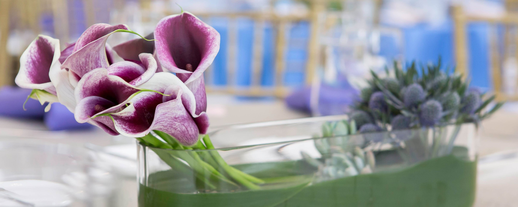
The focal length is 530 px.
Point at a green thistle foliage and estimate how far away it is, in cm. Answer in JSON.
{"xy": [420, 100], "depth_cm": 46.5}
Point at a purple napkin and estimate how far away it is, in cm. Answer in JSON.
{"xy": [326, 99], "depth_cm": 84.4}
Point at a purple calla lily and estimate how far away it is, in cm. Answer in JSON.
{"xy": [187, 50], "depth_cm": 36.7}
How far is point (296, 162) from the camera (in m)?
0.408
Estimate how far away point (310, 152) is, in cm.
41.3
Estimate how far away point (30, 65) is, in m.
0.353
